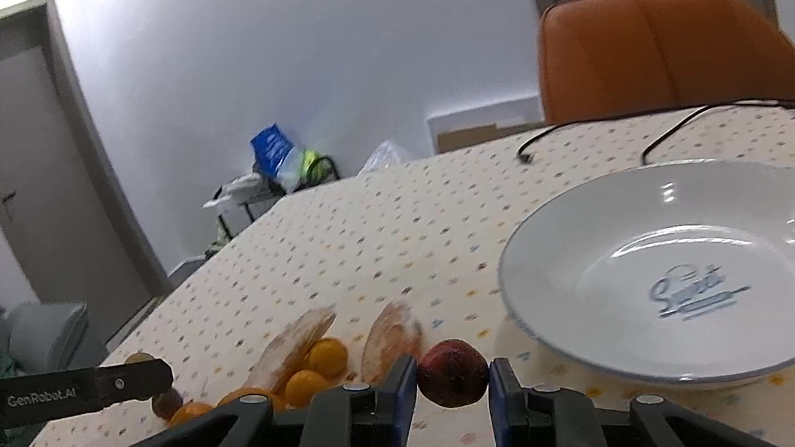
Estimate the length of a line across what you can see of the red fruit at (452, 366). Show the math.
Physical span: about 1.9 cm
Endpoints: (452, 340), (452, 407)
Span in pixels = 407 - 340 = 67 px
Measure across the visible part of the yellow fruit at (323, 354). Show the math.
Physical span: about 2.3 cm
Endpoints: (311, 347), (346, 366)
Span in pixels = sqrt((346 - 311)^2 + (366 - 347)^2) = 40 px
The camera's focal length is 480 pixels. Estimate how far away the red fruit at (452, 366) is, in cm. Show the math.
Depth = focal length * physical span / span in pixels = 480 * 1.9 / 67 = 13.6 cm
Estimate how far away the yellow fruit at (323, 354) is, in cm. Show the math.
Depth = focal length * physical span / span in pixels = 480 * 2.3 / 40 = 27.6 cm
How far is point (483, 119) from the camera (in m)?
1.737
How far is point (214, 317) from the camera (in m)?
0.394
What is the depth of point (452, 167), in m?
0.552
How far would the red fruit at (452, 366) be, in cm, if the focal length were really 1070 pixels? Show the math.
Depth = focal length * physical span / span in pixels = 1070 * 1.9 / 67 = 30.3 cm
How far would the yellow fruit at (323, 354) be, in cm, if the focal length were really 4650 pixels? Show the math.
Depth = focal length * physical span / span in pixels = 4650 * 2.3 / 40 = 267.4 cm
